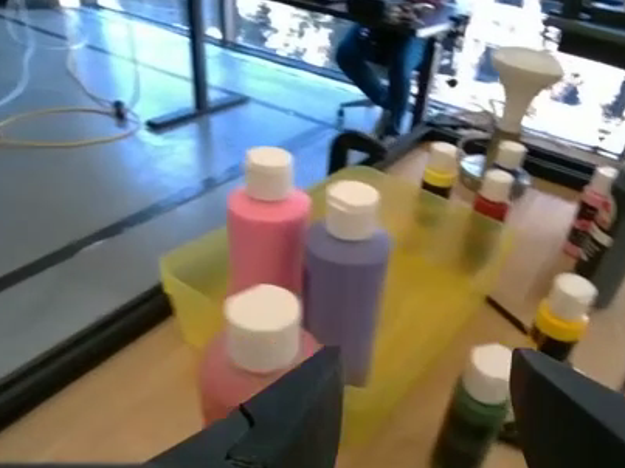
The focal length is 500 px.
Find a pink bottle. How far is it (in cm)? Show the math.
Position in the image: (262, 344)
Edges: (200, 375), (300, 304)
Size in the image = √((300 - 200)² + (375 - 304)²) = 123 px
Real size ≈ 4.8 cm
Depth = focal length · real size / size in the image = 500 · 4.8 / 123 = 19.5 cm
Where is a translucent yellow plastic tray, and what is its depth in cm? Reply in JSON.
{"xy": [448, 242], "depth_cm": 49.9}
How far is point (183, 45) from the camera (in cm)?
391.6
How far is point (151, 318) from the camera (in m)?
0.39
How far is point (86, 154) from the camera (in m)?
2.34
